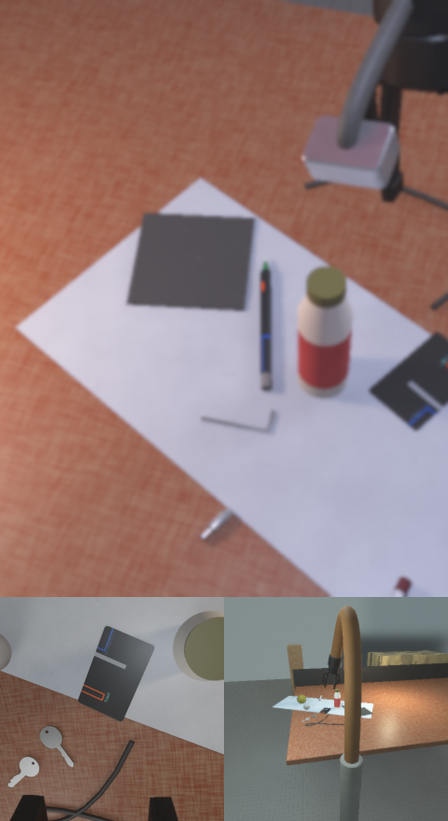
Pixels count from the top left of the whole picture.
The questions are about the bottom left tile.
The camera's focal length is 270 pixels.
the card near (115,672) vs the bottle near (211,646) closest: bottle
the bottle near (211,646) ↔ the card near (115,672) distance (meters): 0.155
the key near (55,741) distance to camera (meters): 0.312
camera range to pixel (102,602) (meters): 0.264
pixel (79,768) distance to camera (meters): 0.317
